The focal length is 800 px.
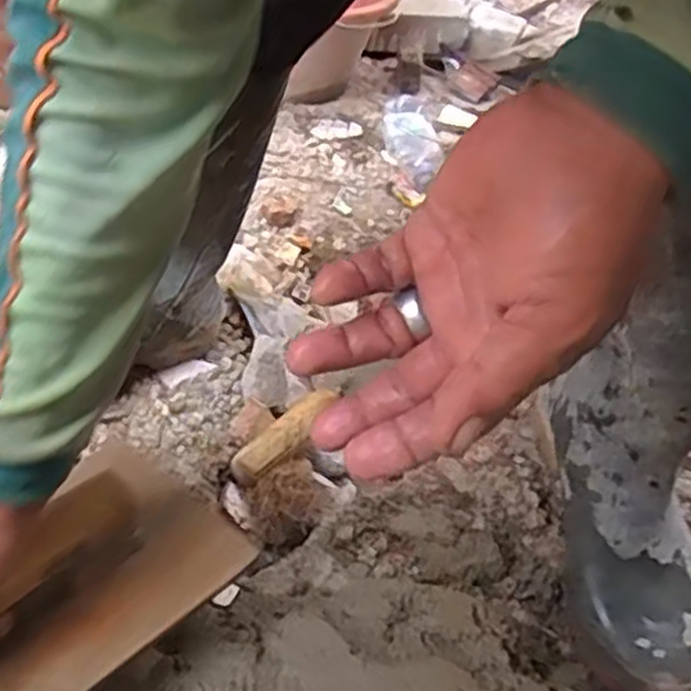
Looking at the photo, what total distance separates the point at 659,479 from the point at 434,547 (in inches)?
6.83

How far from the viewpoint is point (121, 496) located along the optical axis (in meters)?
0.509

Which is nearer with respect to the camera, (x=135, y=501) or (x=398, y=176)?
(x=135, y=501)

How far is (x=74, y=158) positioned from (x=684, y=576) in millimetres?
555

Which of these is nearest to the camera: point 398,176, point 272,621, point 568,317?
point 568,317

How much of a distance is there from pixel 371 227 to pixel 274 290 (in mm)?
222

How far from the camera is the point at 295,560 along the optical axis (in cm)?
65.7

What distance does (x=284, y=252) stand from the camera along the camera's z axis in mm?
1031

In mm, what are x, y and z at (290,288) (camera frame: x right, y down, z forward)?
(-69, -70, 968)

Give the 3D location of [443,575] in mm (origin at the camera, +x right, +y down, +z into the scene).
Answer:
(72, 175, 653)

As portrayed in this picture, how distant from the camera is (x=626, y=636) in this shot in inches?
24.95

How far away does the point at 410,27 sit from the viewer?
149.0 centimetres

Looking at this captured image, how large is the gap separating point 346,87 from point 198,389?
73.9 cm

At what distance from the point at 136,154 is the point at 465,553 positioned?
17.16 inches

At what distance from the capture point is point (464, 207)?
314 millimetres

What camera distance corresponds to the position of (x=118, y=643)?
46.5 cm

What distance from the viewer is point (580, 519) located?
66.4 centimetres

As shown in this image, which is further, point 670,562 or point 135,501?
point 670,562

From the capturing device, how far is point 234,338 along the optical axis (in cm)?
91.2

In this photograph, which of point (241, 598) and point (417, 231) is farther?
point (241, 598)

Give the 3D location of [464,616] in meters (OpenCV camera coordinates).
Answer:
(0.079, 0.184, 0.587)

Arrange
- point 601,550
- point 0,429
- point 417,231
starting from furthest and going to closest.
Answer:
point 601,550 → point 0,429 → point 417,231

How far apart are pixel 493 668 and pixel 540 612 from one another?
0.116 meters
